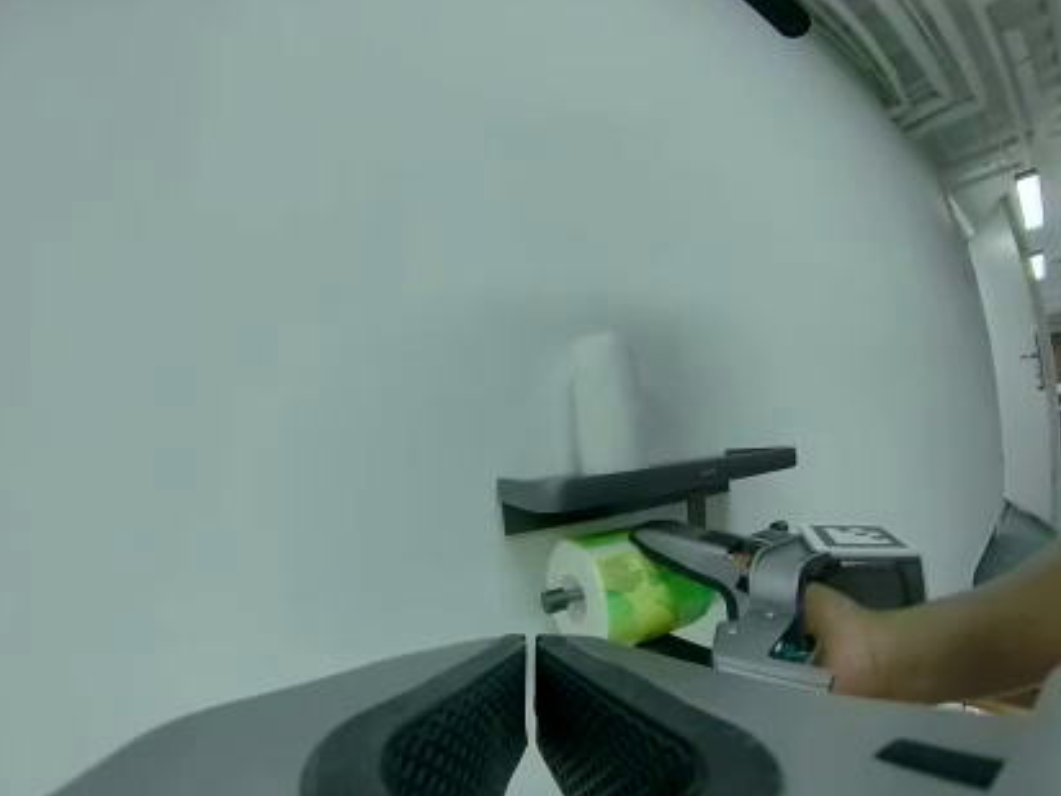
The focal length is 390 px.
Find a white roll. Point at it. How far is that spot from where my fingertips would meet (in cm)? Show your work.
Where the fingertips would meet: at (553, 623), depth: about 11.0 cm
White roll: at (603, 364), depth: about 31.7 cm
Forward = object depth - fingertip depth = 31.7 - 11.0 = 20.7 cm
Right of the fingertips: about 5.7 cm
Down from the fingertips: about -12.1 cm
Straight-line distance = sqrt(forward^2 + right^2 + down^2) = sqrt(20.7^2 + 5.7^2 + (-12.1)^2) = 24.6 cm
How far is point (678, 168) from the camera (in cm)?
39.8
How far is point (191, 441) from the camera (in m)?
0.22
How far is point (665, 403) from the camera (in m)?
0.36
